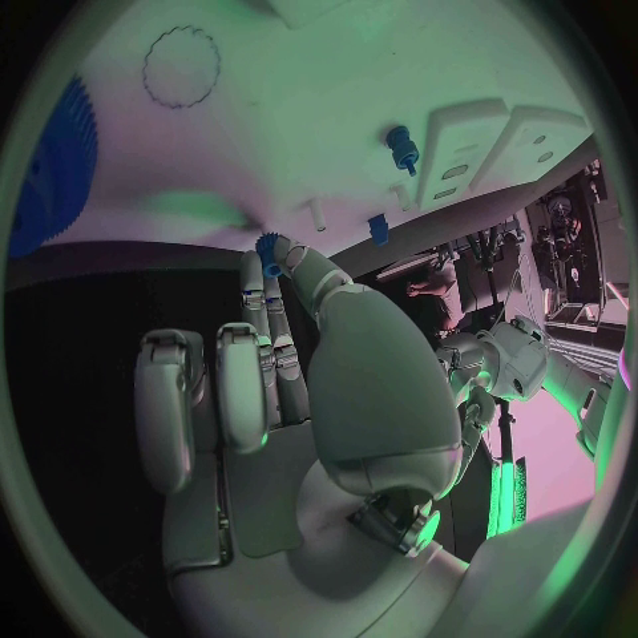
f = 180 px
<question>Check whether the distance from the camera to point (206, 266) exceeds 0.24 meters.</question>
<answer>No</answer>
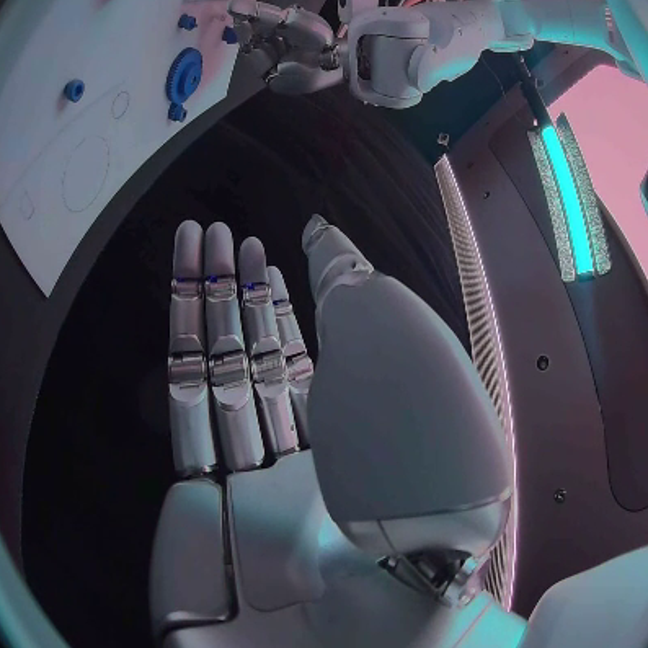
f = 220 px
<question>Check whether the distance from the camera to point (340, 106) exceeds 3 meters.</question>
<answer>No</answer>
